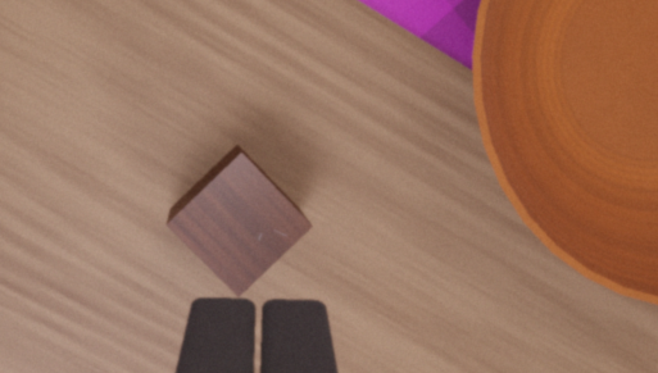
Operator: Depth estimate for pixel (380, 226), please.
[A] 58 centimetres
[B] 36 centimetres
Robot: [B]
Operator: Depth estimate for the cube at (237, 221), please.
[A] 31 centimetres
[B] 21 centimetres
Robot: [A]
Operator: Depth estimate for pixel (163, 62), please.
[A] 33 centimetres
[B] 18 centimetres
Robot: [A]
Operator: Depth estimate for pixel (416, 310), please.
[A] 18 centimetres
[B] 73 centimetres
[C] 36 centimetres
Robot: [C]
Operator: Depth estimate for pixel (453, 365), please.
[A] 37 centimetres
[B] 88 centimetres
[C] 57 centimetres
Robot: [A]
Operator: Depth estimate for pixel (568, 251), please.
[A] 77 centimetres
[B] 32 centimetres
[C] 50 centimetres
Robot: [B]
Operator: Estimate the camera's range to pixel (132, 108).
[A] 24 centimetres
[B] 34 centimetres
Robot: [B]
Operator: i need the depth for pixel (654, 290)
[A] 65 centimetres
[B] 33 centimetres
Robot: [B]
